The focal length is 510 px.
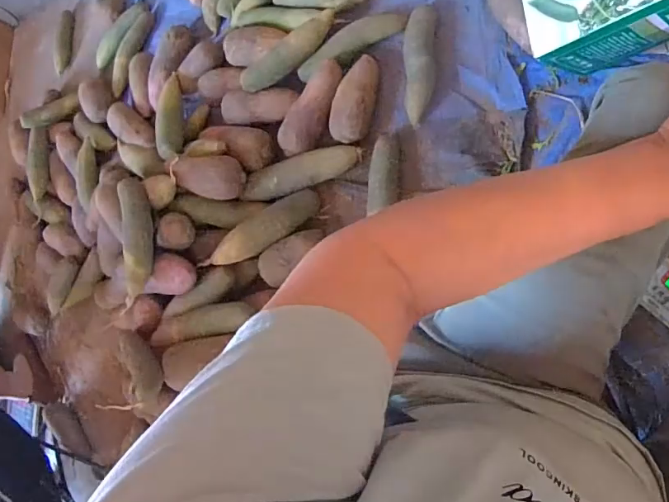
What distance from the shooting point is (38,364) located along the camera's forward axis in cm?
102.4

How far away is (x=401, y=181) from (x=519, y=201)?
0.53 m

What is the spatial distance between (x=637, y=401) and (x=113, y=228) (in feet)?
2.93

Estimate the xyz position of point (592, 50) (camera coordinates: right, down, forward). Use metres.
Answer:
(0.362, -0.281, 0.614)

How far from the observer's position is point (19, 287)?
1.09m

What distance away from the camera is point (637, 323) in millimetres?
673

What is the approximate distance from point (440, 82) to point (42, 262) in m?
0.94

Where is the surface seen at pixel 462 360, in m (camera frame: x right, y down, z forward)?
(0.106, 0.096, 0.420)

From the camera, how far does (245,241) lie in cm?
83.0

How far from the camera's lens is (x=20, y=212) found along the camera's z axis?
105.8cm

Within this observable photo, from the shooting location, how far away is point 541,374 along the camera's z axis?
1.300ft

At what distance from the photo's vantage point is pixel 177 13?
1.02 metres

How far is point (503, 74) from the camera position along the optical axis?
76.4 cm

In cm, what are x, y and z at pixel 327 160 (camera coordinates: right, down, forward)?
(-1.3, -14.6, 82.7)

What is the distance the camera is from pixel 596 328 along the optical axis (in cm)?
37.2
